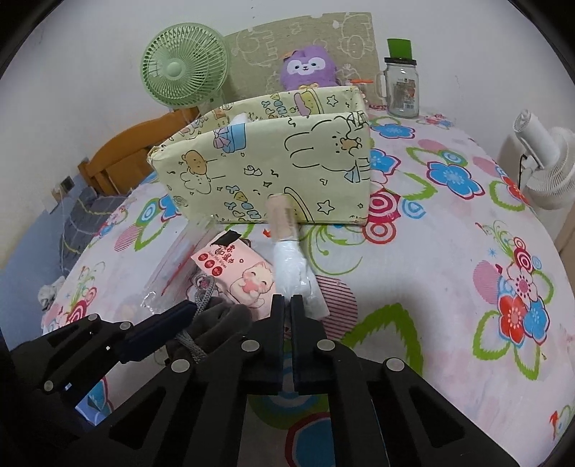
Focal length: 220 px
From where the picture was taken, the spot at (240, 324) is about 12.1 cm away.
The distance from the camera to the spot at (298, 333) is 8.7 cm.
The estimated distance from the spot at (240, 324) to the spot at (350, 273) is 8.4 cm.
From the camera's viewpoint, the closer of the spot at (398, 319) and the spot at (120, 347) is the spot at (120, 347).
Depth-wise, the spot at (461, 248) exceeds the spot at (352, 371) by 7.8 cm.
The spot at (350, 273) is at a depth of 15.4 cm.
The distance separating the spot at (461, 248) and the spot at (398, 319) is roughly 8.9 cm.
The actual distance between the spot at (298, 333) and the spot at (352, 371) is close to 3.0 cm.
